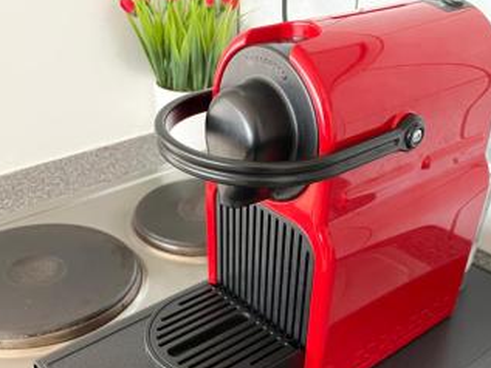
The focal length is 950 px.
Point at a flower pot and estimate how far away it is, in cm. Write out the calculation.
Pixel: (185, 127)
Opposite edges: (155, 82), (205, 149)
Size in pixels = sqrt((205 - 155)^2 + (149 - 82)^2) = 84 px
Actual size ≈ 7.6 cm
Distance from the camera = focal length * actual size / size in pixels = 950 * 7.6 / 84 = 86.0 cm
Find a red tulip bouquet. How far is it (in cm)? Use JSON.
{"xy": [183, 30], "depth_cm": 86.1}
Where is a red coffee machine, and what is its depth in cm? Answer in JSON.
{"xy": [330, 198], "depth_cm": 50.6}
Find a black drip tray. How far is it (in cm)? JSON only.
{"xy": [223, 350], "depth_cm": 57.4}
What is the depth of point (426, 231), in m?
0.581
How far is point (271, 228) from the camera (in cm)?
54.6
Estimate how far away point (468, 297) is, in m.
0.680
